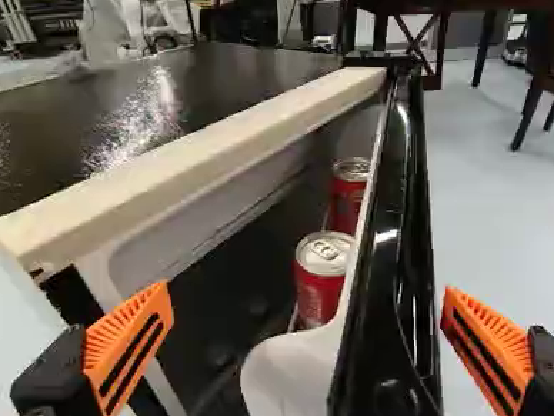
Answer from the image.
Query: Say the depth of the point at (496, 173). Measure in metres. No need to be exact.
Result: Depth: 1.68 metres.
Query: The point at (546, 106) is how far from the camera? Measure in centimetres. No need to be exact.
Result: About 235 centimetres.
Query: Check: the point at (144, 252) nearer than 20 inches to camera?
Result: yes
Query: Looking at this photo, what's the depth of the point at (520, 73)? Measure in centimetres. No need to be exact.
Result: Around 308 centimetres.
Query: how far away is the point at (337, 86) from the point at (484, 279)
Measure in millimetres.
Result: I get 1071 millimetres.
